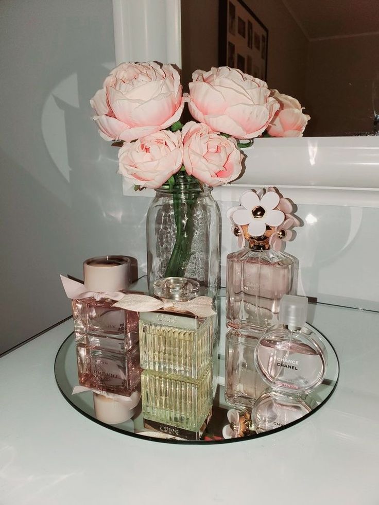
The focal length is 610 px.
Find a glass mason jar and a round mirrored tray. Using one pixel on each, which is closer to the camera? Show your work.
Glass mason jar: at (184, 234), depth ≈ 71.4 cm
Round mirrored tray: at (221, 412), depth ≈ 60.0 cm
Depths: 60.0 < 71.4
Closer: round mirrored tray
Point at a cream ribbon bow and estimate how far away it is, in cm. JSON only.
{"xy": [158, 303], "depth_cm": 60.8}
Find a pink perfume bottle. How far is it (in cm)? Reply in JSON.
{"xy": [260, 261], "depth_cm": 69.3}
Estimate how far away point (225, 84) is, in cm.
60.6
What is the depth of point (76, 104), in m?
0.928
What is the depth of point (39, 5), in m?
0.931
